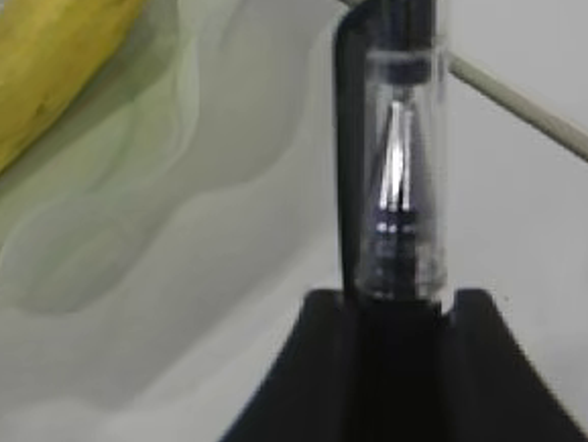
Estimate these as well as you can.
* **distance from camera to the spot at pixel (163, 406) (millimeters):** 301
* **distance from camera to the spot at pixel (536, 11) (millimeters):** 331
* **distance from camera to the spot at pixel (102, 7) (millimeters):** 354
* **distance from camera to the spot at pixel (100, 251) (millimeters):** 340
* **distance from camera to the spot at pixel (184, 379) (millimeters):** 303
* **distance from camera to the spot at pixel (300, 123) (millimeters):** 341
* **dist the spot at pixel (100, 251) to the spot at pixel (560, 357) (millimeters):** 156
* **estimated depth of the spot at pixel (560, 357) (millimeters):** 264
